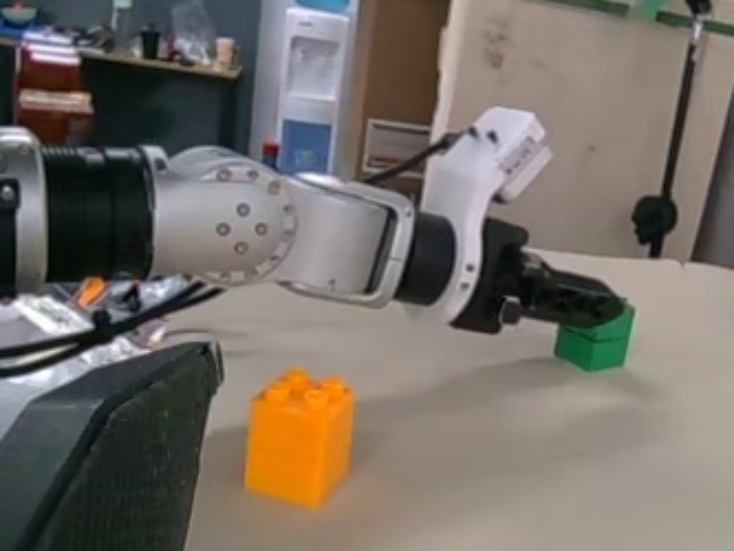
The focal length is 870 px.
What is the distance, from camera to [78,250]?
0.357 metres

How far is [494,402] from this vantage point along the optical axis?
1.459 ft

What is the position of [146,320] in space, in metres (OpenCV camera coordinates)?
(-0.104, 0.022, 0.433)

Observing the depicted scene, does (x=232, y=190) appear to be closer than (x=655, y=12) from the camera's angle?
Yes

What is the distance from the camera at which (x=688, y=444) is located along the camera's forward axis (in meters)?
0.426

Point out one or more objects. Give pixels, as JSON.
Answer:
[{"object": "water dispenser", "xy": [318, 56]}]

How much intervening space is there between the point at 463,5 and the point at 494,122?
929mm

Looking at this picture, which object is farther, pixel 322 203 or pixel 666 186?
pixel 666 186

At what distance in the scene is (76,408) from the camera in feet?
0.260

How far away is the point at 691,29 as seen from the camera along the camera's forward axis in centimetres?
131.3

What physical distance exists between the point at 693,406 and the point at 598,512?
151mm

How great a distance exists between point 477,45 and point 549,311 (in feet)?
3.021

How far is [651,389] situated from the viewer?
48.9cm

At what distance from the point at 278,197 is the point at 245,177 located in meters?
0.017

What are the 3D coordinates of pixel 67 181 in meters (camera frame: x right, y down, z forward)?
(-0.115, -0.037, 0.357)

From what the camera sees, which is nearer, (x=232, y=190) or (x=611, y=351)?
(x=232, y=190)

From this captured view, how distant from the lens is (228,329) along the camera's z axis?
0.491 m

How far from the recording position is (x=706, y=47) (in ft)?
4.331
